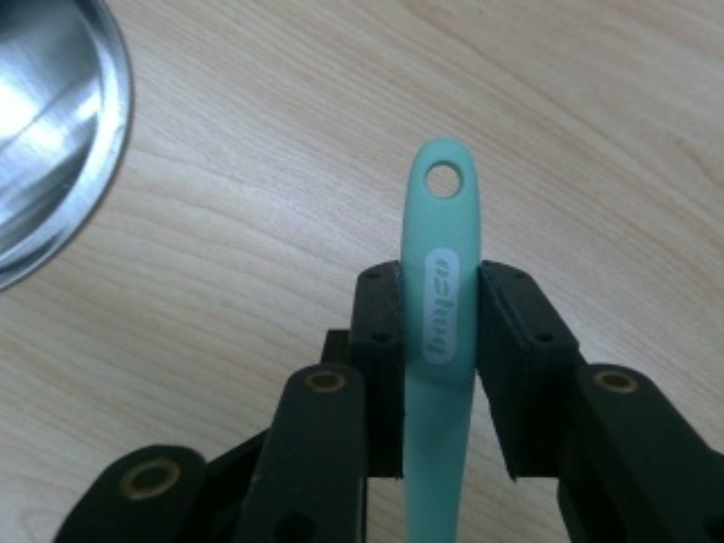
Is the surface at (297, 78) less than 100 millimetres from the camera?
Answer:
No
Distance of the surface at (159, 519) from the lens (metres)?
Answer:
0.052 metres
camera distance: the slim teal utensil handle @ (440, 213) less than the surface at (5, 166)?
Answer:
Yes
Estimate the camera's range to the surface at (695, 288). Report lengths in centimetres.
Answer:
16.9 centimetres
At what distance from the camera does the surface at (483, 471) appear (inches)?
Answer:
6.4 inches
